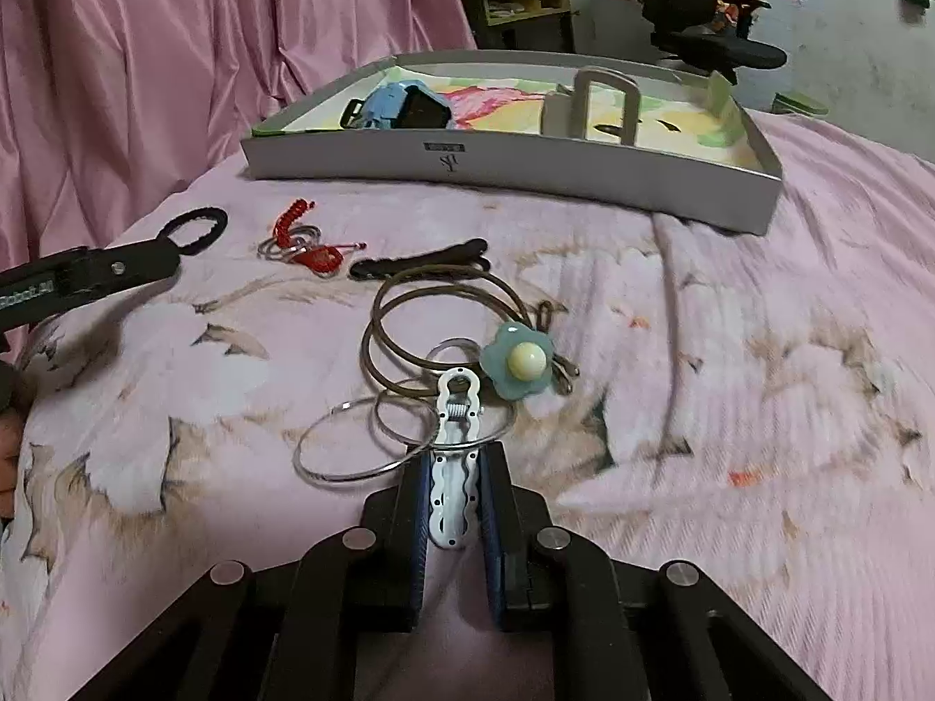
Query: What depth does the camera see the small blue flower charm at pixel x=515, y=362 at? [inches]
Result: 4.9
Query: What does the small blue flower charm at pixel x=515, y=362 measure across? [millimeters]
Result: 23
